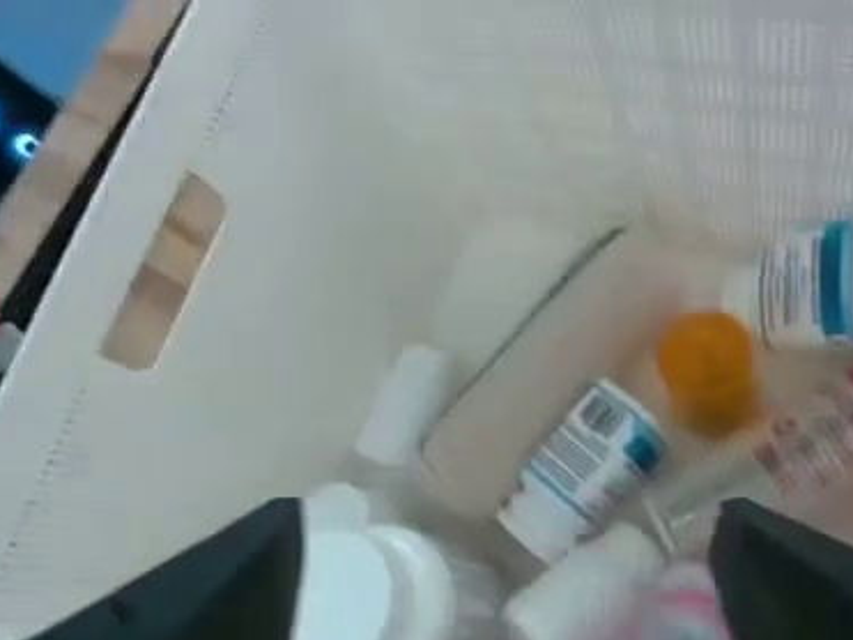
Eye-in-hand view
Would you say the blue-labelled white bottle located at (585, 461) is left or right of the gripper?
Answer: right
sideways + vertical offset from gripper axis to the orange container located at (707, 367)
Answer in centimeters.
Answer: right: 9.9, then down: 4.1
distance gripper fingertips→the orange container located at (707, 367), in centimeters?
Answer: 24.1
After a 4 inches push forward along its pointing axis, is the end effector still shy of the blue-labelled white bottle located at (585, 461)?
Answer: Yes
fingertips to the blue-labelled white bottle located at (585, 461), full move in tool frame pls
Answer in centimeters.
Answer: right: 4.9, then down: 8.5, then forward: 21.4
